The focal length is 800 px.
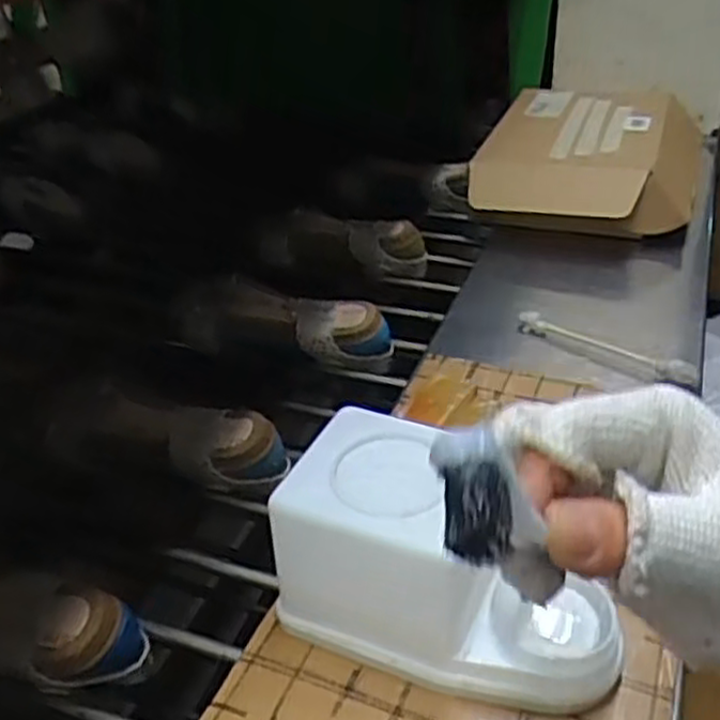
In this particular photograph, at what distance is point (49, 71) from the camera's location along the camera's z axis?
146.2 cm

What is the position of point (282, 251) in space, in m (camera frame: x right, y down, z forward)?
(-0.094, -0.132, 0.978)

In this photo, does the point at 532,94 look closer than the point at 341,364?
No

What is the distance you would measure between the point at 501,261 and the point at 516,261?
0.061ft

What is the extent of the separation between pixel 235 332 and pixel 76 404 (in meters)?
0.19

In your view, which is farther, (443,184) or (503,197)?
(443,184)

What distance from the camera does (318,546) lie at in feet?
1.39

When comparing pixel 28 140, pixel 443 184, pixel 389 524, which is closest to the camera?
pixel 389 524

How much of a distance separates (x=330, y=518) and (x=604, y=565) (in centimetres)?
21.6

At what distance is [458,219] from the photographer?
105.7cm

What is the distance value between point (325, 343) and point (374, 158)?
0.50 metres

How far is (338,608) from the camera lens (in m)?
0.44

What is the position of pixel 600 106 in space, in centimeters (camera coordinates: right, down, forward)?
(32.6, -34.3, 108.0)

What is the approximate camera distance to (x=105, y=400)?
0.67 meters

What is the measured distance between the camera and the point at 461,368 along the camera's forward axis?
702mm

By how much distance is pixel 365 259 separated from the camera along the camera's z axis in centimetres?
95.7

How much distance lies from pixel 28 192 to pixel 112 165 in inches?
6.70

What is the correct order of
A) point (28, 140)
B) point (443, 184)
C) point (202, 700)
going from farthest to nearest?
1. point (28, 140)
2. point (443, 184)
3. point (202, 700)

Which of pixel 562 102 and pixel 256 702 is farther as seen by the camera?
pixel 562 102

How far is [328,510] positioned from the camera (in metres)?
0.42

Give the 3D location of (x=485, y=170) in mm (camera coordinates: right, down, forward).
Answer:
(136, -206, 872)

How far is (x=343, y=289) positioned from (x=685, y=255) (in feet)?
1.31

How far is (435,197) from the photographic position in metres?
1.12
